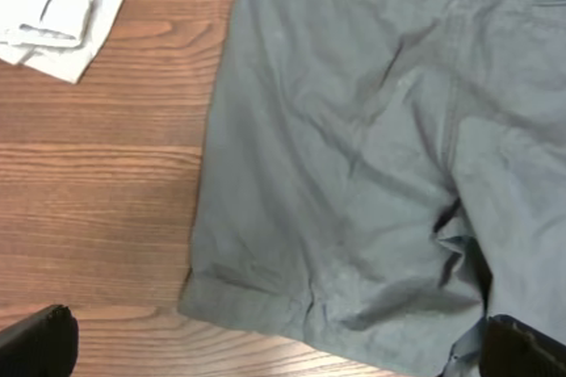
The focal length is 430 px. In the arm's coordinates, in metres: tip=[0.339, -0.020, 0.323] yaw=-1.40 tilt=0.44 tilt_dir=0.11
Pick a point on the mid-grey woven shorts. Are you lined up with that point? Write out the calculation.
Mid-grey woven shorts: at (451, 179)
Going straight down, the gripper lands at: (269, 209)
Offset right in the picture ≈ 0.175 m
Offset up in the picture ≈ 0.032 m
Picture right, in the arm's axes = (cos(yaw), sin(yaw)) = (cos(-1.40), sin(-1.40)) = (0.170, -0.985)
Picture up, in the arm's axes = (-sin(yaw), cos(yaw)) = (0.985, 0.170)
Move = offset right × picture right + offset up × picture up = 0.175 × (0.170, -0.985) + 0.032 × (0.985, 0.170) = (0.061, -0.167) m
New position = tip + move = (0.339, -0.020) + (0.061, -0.167) = (0.400, -0.187) m
Length of the move = √(0.061² + (-0.167)²) = 0.178 m
Lined up (within 0.02 m)? 0.178 ≥ 0.02, so no
